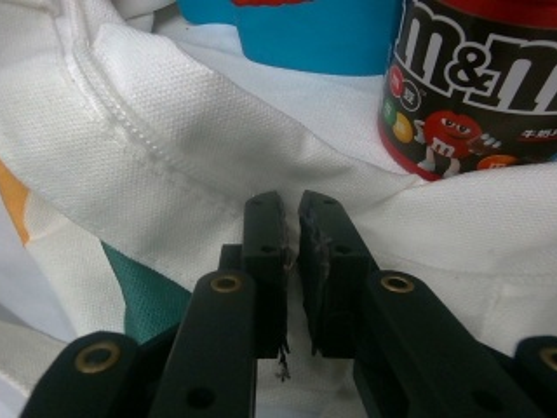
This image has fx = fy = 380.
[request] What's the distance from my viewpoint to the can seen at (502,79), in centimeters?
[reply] 9.0
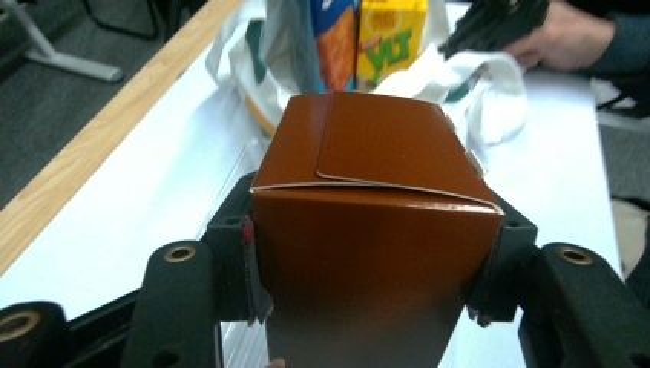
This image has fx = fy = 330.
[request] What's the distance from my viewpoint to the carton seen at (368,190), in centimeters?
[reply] 7.3
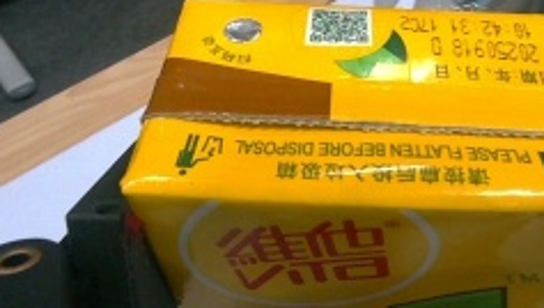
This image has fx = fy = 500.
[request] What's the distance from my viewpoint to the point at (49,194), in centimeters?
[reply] 31.3
